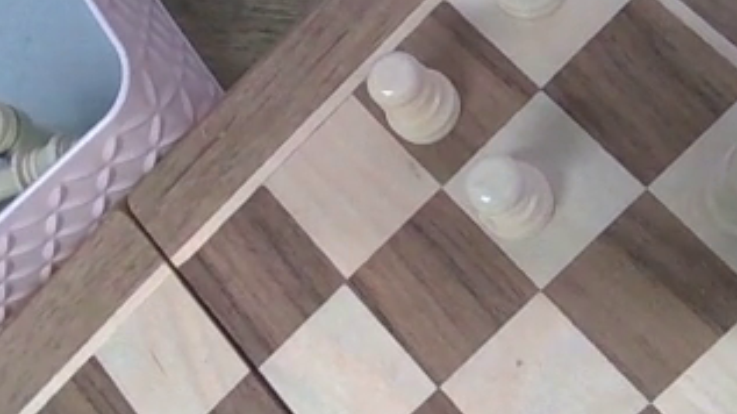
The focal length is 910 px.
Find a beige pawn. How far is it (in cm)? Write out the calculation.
Position in the image: (417, 94)
Endpoints: (389, 120), (437, 72)
Size in the image = √((437 − 389)² + (120 − 72)²) = 68 px
Real size ≈ 1.4 cm
Distance = focal length × real size ÷ size in the image = 910 × 1.4 ÷ 68 = 18.7 cm
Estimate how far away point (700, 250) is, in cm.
18.0
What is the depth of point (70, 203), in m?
0.215
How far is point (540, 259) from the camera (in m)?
0.189
